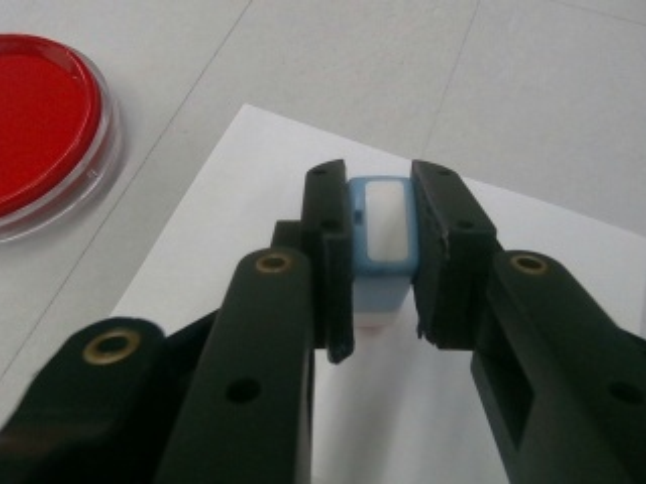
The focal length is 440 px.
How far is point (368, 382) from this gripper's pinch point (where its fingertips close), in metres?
0.048

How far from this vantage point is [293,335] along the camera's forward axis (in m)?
0.063

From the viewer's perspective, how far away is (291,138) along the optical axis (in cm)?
15.9

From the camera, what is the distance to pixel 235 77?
0.171 meters

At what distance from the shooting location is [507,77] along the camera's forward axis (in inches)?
6.53

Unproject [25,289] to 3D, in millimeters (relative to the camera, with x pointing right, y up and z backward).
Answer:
(-92, -15, -141)

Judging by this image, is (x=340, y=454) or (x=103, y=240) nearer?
(x=340, y=454)

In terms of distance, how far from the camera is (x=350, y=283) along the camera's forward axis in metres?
0.089

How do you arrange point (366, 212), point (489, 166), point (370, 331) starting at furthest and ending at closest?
point (489, 166) > point (370, 331) > point (366, 212)

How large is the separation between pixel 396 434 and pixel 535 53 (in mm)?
153

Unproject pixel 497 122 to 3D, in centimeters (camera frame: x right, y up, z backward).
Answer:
(6.4, 4.4, -15.8)

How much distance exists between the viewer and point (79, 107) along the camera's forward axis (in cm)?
15.2

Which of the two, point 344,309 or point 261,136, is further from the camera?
point 261,136

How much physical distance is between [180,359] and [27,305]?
0.307ft

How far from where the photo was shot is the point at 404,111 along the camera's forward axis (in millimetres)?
162

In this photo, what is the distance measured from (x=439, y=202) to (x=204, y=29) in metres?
0.140

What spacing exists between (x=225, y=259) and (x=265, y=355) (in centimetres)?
8.6

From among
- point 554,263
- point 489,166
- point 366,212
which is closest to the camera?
point 554,263

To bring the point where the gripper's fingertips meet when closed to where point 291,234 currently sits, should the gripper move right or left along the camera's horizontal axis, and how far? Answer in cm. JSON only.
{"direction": "left", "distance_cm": 1.7}

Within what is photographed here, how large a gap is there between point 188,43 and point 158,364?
156mm

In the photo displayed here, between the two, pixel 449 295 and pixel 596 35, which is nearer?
pixel 449 295

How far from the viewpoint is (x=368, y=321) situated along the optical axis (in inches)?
5.01

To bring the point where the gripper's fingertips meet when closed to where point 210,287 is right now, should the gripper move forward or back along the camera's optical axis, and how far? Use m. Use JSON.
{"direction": "forward", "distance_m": 0.031}

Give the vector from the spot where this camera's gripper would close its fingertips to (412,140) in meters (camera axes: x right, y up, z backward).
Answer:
(0.022, 0.032, -0.049)

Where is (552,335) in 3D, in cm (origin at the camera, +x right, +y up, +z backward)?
(3.3, -1.3, -6.0)

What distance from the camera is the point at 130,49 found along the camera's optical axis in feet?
0.588

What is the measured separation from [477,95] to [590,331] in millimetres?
124
